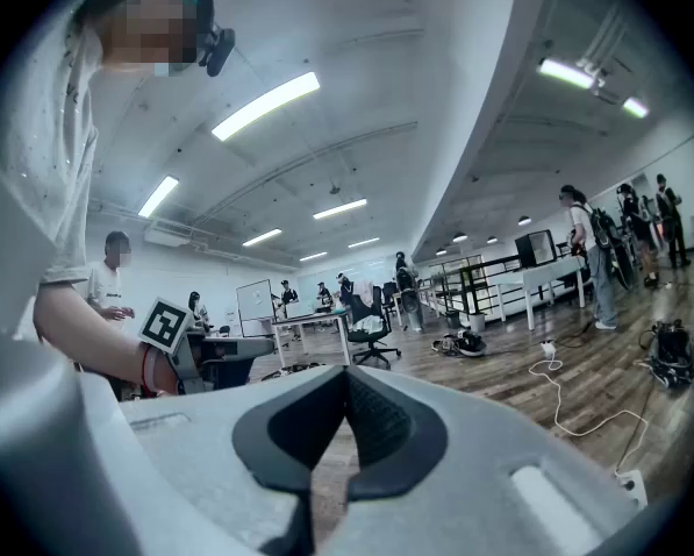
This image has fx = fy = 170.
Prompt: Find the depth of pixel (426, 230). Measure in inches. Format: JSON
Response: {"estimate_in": 163.1}

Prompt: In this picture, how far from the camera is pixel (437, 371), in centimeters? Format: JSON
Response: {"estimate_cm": 156.4}

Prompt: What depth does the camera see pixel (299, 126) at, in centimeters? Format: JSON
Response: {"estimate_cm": 209.6}

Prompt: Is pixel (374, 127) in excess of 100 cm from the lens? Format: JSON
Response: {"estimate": true}

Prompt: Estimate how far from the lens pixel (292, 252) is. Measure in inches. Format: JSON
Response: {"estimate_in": 241.3}

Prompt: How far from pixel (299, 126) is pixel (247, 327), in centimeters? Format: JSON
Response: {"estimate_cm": 473.8}

